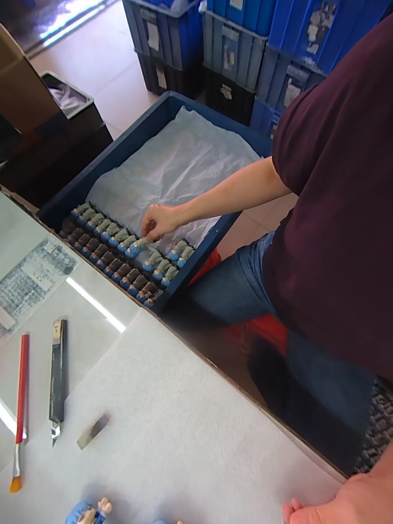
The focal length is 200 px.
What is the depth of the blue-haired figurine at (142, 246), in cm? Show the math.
Opposite edges: (128, 248), (153, 242)
Physical span across the view ≈ 5.9 cm
Apparent span = √((153 - 128)² + (248 - 242)²) = 26 px
Depth = focal length × physical span / apparent span = 200 × 5.9 / 26 = 45.4 cm
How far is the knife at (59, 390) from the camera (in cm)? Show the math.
Opposite edges: (60, 319), (54, 444)
Physical span across the view ≈ 16.3 cm
Apparent span = √((60 - 54)² + (444 - 319)²) = 125 px
Depth = focal length × physical span / apparent span = 200 × 16.3 / 125 = 26.1 cm
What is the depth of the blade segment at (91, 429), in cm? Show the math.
Opposite edges: (109, 414), (78, 446)
Physical span across the view ≈ 5.3 cm
Apparent span = √((109 - 78)² + (446 - 414)²) = 45 px
Depth = focal length × physical span / apparent span = 200 × 5.3 / 45 = 23.6 cm
